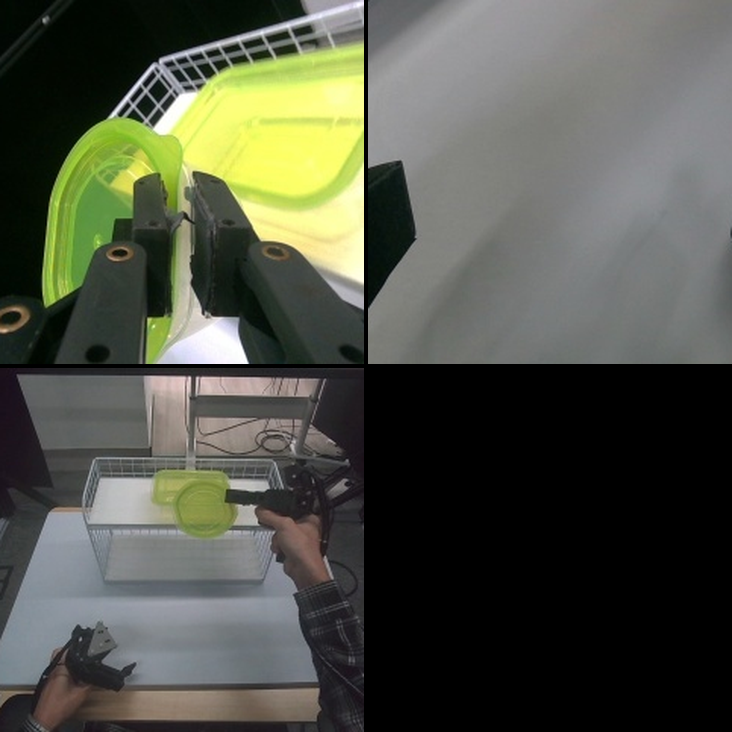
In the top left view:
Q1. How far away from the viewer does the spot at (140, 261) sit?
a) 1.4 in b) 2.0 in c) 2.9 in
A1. c) 2.9 in

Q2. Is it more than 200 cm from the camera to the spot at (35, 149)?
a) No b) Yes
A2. a) No

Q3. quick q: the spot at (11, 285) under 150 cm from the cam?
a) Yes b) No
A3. a) Yes

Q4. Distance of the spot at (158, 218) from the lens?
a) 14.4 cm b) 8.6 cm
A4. b) 8.6 cm

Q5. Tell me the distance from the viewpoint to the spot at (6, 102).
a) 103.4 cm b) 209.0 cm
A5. a) 103.4 cm

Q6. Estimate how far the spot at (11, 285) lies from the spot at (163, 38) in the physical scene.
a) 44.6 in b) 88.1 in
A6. a) 44.6 in

